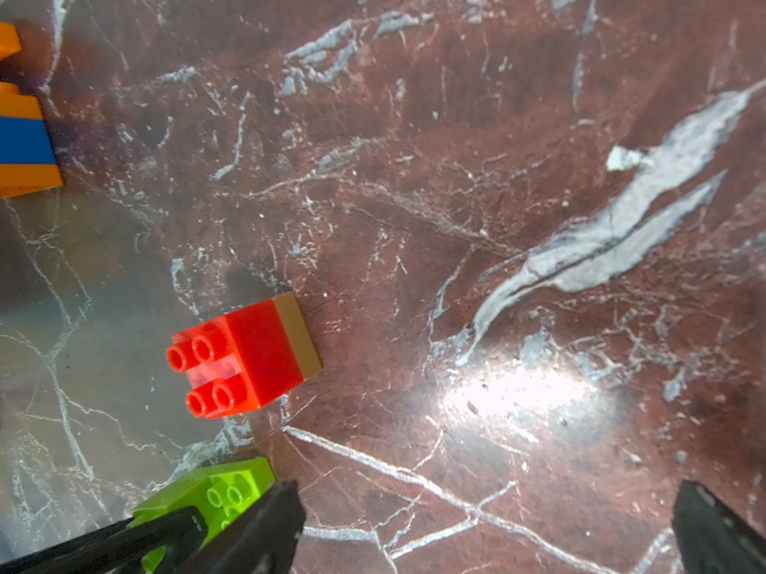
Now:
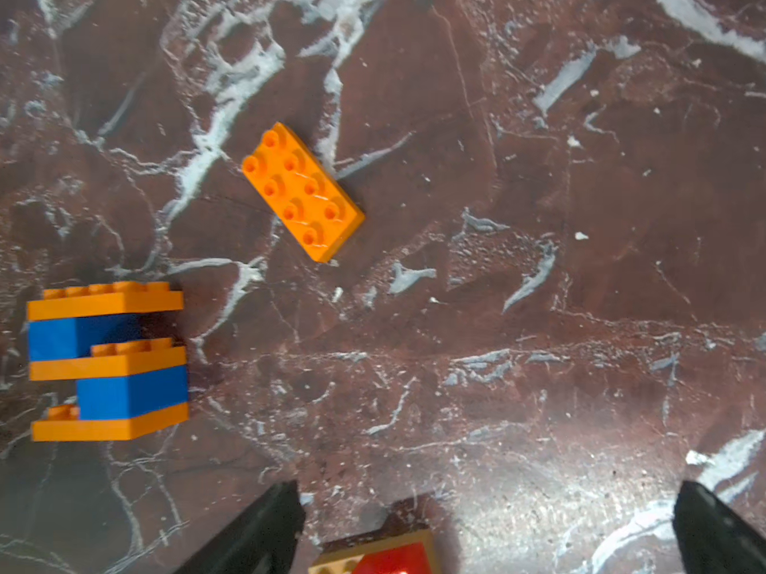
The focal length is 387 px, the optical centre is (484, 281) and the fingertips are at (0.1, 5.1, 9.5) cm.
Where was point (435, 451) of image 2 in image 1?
[285, 193]
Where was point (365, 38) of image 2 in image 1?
out of view
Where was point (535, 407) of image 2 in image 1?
[392, 109]
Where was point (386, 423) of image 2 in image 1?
[230, 163]
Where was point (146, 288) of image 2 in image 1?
out of view
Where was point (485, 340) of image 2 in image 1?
[320, 12]
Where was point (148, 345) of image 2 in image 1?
out of view
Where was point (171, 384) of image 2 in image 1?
[27, 138]
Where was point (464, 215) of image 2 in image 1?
out of view
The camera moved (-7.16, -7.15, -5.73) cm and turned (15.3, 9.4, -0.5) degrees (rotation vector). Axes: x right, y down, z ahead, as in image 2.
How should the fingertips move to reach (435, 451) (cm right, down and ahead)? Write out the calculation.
Same point in image 1: (285, 193)
Lens distortion: small
With the camera's turn undone = (285, 193) rotated by (-15.3, -9.4, 0.5) degrees = (204, 292)
Parallax in x = 204 - 435 = -231 px
Pixels from centre = 204 - 484 = -280 px
Depth = (focal length · move right - pixels from centre · move ahead) / parallax = (387 · (-7.16) - (-280) · (-5.73)) / (-231) = (-2770.92 - 1604.4) / (-231) = -4375.32 / (-231) = 18.9 cm
Right of the camera ≈ -2.4 cm
Down from the camera ≈ 7.8 cm
From the fingertips = (right, down, depth) - fingertips = (-2.4, 7.8, 18.9) - (0.1, 5.1, 9.5) = (-2.5, 2.7, 9.4) cm
Between the fingers? no
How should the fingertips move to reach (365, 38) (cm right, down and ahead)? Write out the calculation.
Same point in image 1: out of view, so can't triangulate
Estimated depth ≈ 19.9 cm
Right of the camera ≈ -6.1 cm
Down from the camera ≈ -11.7 cm
From the fingertips = (right, down, depth) - fingertips = (-6.1, -11.7, 19.9) - (0.1, 5.1, 9.5) = (-6.2, -16.8, 10.4) cm
Between the fingers? no
